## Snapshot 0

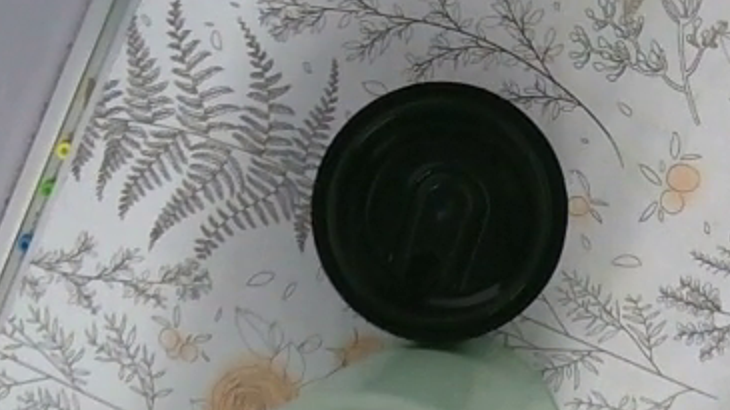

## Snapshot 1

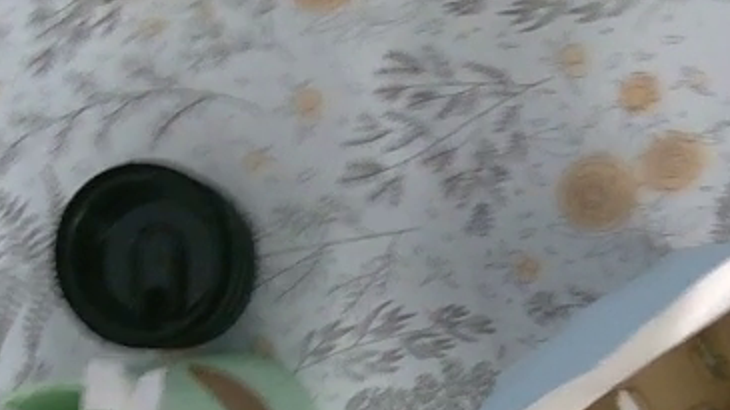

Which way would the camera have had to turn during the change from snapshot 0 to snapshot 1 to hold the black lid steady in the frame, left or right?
left
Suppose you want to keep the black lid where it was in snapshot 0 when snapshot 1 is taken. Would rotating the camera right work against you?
yes
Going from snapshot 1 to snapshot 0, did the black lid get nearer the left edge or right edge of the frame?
right edge
